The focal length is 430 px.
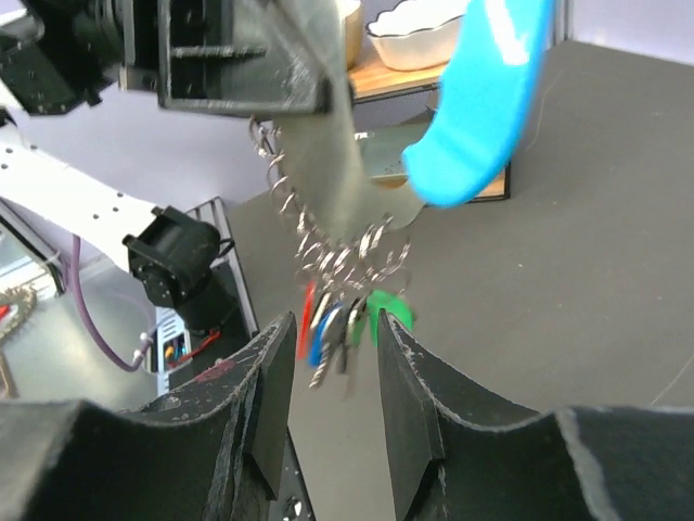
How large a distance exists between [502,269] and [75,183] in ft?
1.487

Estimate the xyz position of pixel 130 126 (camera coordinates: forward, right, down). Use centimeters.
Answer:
(65.9, -33.8, -21.5)

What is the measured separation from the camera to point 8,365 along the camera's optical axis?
603 millimetres

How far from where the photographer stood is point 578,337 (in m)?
0.371

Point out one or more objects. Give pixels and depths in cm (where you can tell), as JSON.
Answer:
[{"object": "rings", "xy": [358, 255]}, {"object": "keys", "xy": [341, 320], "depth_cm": 16.8}]

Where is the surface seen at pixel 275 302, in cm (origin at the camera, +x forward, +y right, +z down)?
(52.9, -8.8, 4.7)

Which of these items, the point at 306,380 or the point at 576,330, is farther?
the point at 306,380

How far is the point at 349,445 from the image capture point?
36.8 cm

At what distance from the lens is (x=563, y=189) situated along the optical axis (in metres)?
0.507

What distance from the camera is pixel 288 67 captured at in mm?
158

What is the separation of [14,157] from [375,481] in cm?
45.8

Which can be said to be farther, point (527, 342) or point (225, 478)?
point (527, 342)

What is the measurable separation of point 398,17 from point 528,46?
457mm

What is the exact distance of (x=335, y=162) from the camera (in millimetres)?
161

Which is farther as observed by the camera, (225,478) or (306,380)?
(306,380)

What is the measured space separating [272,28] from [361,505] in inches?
12.97

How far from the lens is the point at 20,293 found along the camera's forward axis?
735mm

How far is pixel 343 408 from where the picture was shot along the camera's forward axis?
0.396 metres
